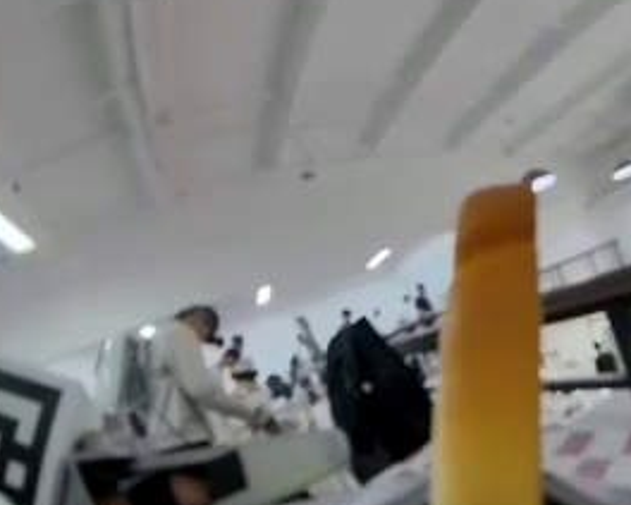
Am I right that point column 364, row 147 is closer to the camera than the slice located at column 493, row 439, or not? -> No.
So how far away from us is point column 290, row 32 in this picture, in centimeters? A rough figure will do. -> 319 centimeters.
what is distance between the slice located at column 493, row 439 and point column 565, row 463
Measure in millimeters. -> 605 millimeters.
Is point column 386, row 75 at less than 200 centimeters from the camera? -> No.
